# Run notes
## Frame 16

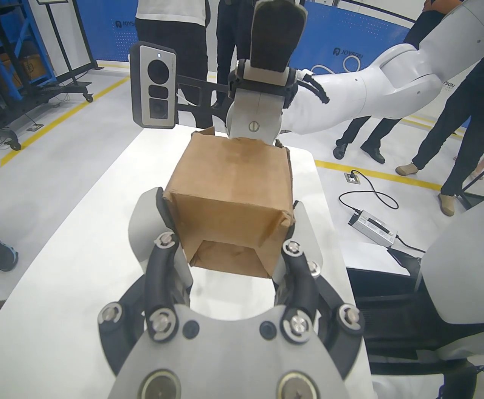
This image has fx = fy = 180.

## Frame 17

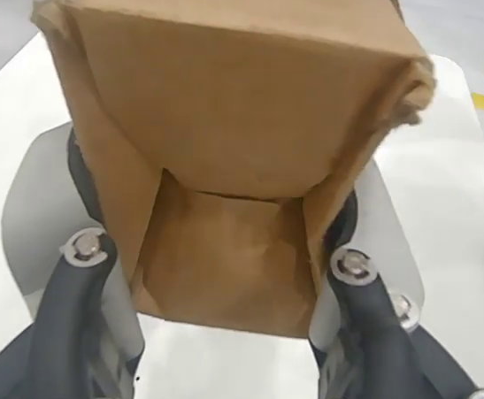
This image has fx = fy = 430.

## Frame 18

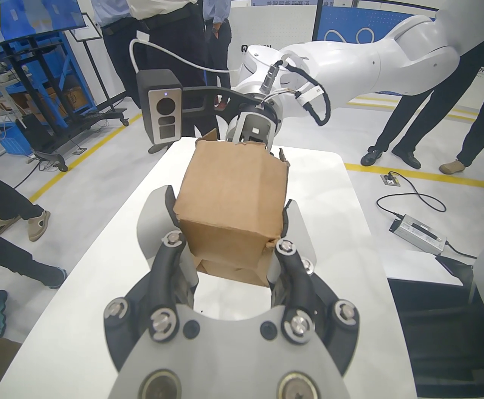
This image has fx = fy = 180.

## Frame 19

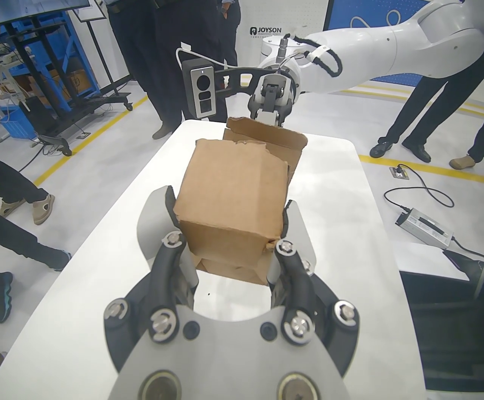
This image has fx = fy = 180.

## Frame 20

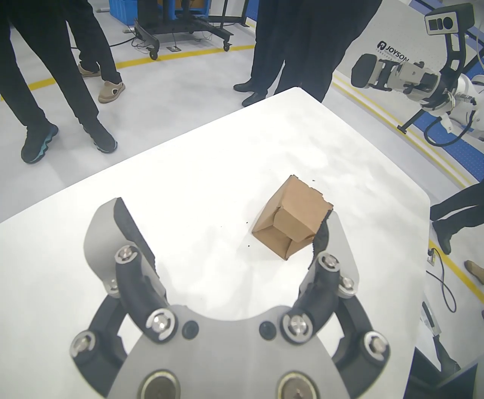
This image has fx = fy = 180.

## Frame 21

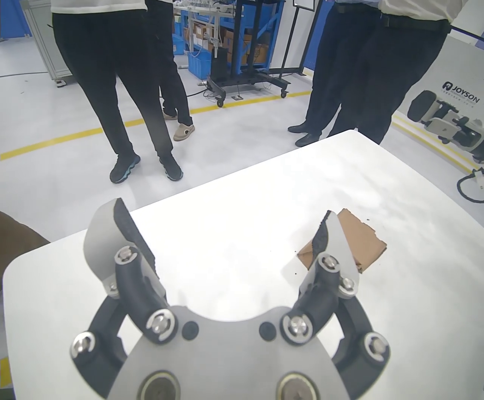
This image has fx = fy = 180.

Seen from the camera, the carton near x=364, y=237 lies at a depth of 26.8 cm.
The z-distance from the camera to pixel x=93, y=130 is 145.0 cm.
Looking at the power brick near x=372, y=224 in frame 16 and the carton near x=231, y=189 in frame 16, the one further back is the power brick.
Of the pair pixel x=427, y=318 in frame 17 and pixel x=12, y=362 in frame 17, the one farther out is pixel x=427, y=318 in frame 17.
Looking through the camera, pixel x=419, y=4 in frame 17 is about 207.2 cm away.
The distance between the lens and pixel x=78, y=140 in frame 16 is 150.1 cm.
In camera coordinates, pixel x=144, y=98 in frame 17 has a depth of 8.9 cm.
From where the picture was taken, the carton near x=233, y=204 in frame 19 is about 10.4 cm away.
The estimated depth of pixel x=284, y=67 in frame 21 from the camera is 301.4 cm.
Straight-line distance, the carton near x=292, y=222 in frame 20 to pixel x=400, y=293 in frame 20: 31.6 cm.
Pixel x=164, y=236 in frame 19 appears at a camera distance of 9.0 cm.
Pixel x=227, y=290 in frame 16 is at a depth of 31.6 cm.
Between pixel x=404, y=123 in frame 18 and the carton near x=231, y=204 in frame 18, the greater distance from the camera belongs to pixel x=404, y=123 in frame 18.
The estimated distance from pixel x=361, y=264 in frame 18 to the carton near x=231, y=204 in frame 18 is 37.0 cm.
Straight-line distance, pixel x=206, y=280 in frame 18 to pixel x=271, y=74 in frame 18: 32.4 cm.
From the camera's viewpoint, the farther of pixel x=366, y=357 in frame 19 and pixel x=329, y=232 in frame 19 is pixel x=329, y=232 in frame 19.
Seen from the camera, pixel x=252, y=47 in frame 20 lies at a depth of 242.8 cm.
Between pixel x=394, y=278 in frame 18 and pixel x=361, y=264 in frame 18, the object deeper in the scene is pixel x=394, y=278 in frame 18.
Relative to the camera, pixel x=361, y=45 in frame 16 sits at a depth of 211.8 cm.
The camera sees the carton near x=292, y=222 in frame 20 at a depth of 23.5 cm.
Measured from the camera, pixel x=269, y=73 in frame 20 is 139.6 cm away.
